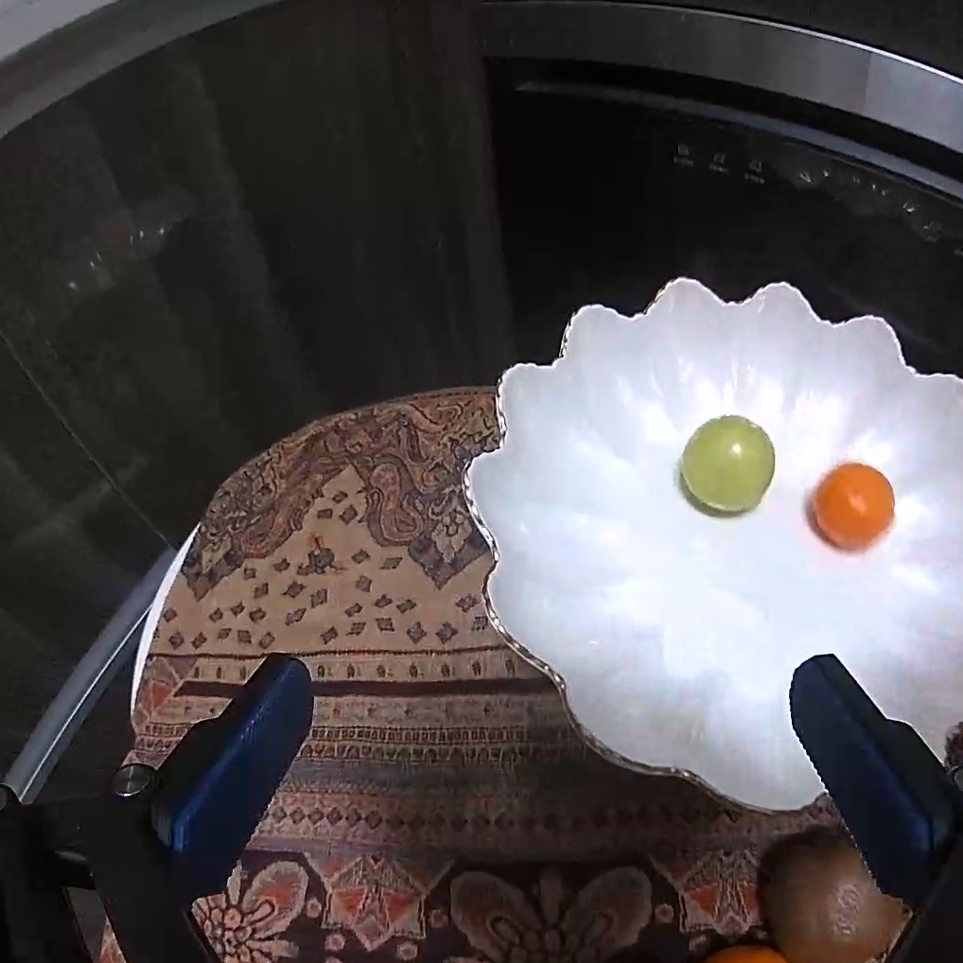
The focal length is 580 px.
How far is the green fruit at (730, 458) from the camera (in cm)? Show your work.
Physical size ~ 5.3 cm
Opposite edges: (704, 512), (750, 420)
Size in pixels = sqrt((750 - 704)**2 + (512 - 420)**2) = 103 px
Distance = focal length * physical size / size in pixels = 580 * 5.3 / 103 = 29.8 cm
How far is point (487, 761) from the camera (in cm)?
24.4
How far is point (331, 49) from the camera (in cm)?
30.3
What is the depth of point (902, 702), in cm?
22.1
